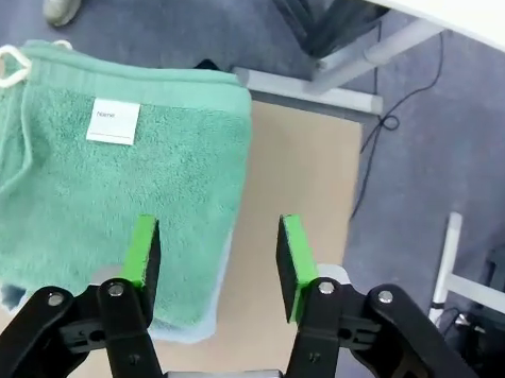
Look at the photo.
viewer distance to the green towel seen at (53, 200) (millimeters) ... 241
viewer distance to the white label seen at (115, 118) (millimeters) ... 256
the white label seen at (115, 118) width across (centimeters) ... 3.2
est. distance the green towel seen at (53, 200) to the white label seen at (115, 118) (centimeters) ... 7.0
